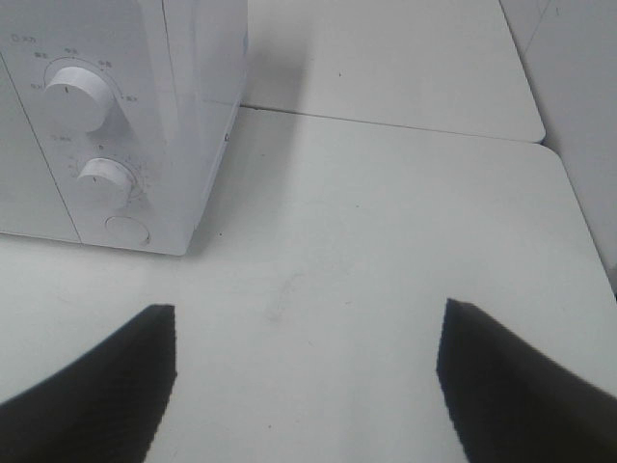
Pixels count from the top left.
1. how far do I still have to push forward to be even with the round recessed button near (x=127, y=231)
around 276 mm
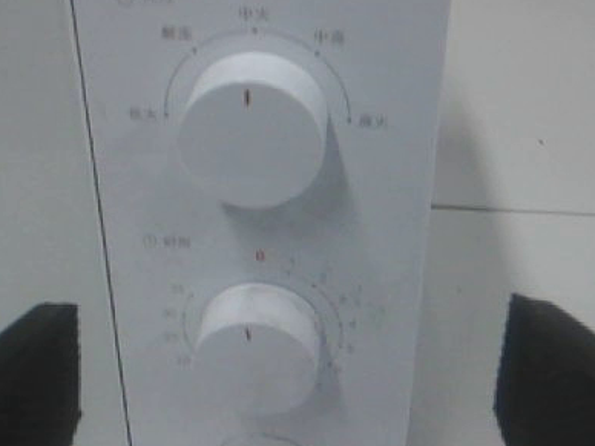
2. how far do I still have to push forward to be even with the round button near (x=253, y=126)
around 73 mm
